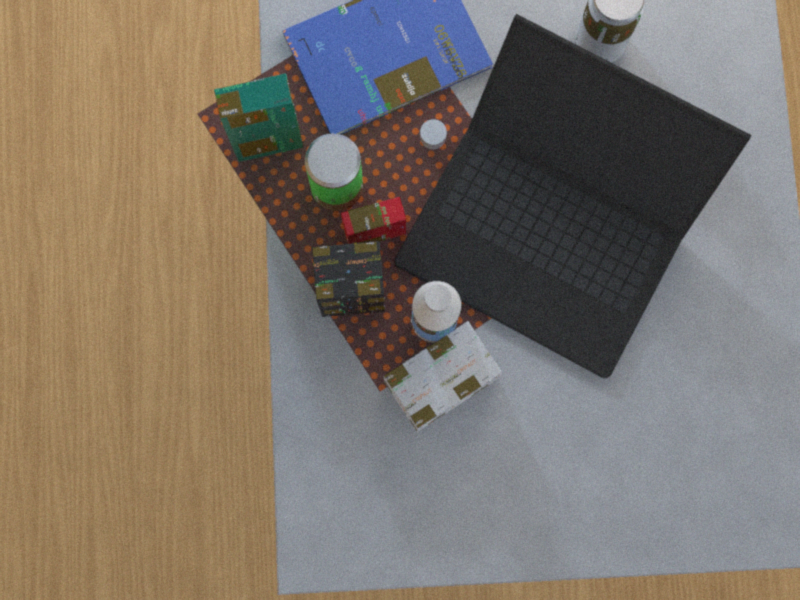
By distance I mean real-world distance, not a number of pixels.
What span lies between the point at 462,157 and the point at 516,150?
69mm

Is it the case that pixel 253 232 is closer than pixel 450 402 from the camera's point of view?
No

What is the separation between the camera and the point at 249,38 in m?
2.559

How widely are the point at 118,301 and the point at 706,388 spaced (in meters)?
1.300

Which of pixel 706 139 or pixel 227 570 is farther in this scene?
pixel 227 570

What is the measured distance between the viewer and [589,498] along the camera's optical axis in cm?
153.5

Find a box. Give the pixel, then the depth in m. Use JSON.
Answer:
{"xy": [442, 376], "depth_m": 1.497}

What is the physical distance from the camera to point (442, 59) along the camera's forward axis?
5.316 ft

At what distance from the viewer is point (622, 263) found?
1.575m

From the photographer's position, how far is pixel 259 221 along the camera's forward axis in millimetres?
2491

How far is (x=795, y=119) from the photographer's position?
2.532 meters

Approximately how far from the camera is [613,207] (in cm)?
158.8

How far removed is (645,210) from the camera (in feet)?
5.161

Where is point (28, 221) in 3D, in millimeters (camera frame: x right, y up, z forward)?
(-735, 155, 2490)

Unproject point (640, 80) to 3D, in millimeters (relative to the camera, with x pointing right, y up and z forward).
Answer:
(277, 253, 1448)

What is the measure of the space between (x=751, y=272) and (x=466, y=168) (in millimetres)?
383

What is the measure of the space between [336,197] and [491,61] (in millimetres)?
283

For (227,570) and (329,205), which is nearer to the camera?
(329,205)
